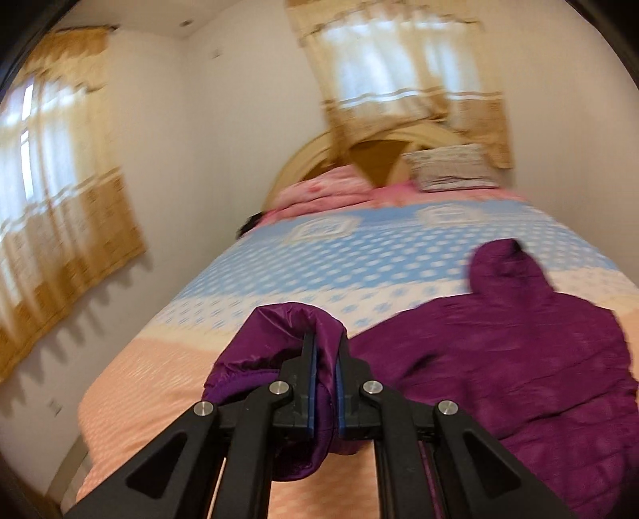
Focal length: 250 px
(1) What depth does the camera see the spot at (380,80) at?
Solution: 1.28 m
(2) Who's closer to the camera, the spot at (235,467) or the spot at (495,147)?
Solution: The spot at (235,467)
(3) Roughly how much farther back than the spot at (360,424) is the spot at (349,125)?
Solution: 1.44 m
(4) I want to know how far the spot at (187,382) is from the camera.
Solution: 0.41 m
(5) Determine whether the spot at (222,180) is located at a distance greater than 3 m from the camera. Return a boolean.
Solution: False
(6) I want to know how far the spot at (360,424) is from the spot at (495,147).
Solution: 2.03 m
